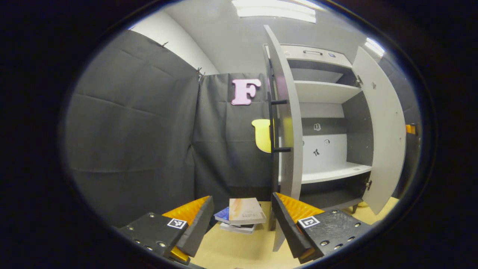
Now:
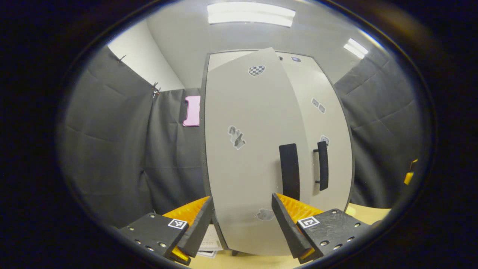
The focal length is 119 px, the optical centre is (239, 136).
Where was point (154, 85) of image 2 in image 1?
[198, 69]
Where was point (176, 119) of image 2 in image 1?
[225, 98]
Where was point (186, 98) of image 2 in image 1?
[233, 81]
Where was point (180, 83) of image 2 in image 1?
[216, 70]
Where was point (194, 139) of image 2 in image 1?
[242, 116]
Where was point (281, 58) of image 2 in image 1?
[321, 54]
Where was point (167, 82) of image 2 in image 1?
[207, 68]
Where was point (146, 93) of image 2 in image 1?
[193, 76]
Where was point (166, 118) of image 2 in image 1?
[215, 98]
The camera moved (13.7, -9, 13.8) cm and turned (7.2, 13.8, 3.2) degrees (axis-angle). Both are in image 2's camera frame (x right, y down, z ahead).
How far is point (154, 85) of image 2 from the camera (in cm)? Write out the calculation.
In image 1: (198, 69)
Lens distortion: too large to triangulate
Estimated depth ≈ 95.8 cm
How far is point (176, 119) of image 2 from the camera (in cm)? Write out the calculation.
In image 1: (225, 98)
Lens distortion: too large to triangulate
Estimated depth ≈ 95.2 cm
